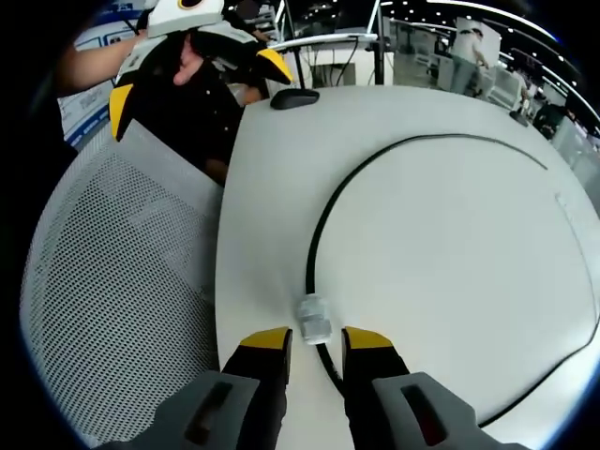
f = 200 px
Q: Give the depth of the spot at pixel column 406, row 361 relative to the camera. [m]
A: Its depth is about 0.102 metres.
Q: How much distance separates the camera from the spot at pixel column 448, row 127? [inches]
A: Depth: 10.0 inches.
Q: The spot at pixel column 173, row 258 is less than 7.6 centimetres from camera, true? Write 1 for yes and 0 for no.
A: 0
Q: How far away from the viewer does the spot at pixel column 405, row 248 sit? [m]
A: Roughly 0.149 metres from the viewpoint.
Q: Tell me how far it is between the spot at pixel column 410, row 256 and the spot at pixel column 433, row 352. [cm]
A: It comes to 7.9 centimetres.
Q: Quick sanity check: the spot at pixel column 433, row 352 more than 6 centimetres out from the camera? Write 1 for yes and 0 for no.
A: 1
